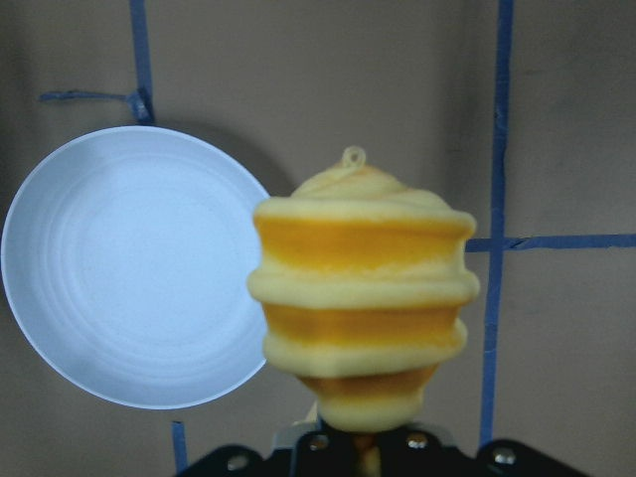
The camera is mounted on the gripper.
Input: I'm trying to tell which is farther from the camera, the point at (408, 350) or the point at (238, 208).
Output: point at (238, 208)
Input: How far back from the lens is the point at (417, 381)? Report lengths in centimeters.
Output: 11.6
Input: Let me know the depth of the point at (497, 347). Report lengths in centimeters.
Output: 35.3
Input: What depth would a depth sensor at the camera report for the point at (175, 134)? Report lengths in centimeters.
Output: 29.5
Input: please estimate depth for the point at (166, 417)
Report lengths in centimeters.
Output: 36.6
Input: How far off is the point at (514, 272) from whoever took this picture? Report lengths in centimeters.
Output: 34.1
